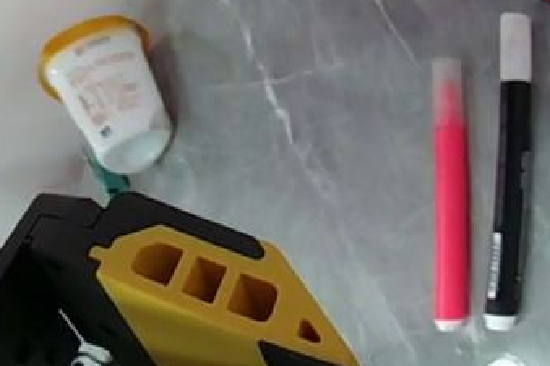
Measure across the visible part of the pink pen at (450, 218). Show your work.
Actual span ~ 13.3 cm
Opposite edges: (449, 58), (452, 331)
Span in pixels = sqrt((452 - 449)**2 + (331 - 58)**2) = 273 px
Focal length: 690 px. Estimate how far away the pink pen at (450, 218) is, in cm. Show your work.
Depth = focal length * actual span / span in pixels = 690 * 13.3 / 273 = 33.6 cm
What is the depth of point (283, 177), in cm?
43.6
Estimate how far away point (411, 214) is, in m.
0.350
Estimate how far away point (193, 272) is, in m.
0.153
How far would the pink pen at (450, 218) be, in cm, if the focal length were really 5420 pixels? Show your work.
Depth = focal length * actual span / span in pixels = 5420 * 13.3 / 273 = 264.1 cm
